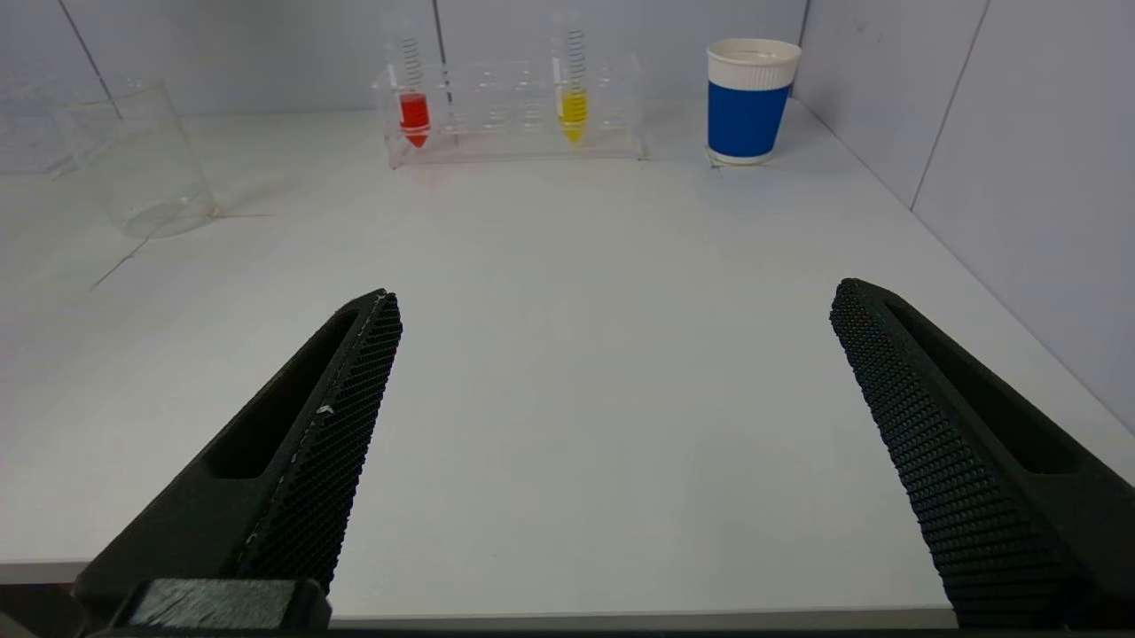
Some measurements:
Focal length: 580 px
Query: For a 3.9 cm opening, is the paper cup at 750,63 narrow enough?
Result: no
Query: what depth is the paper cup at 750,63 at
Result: 45.4 cm
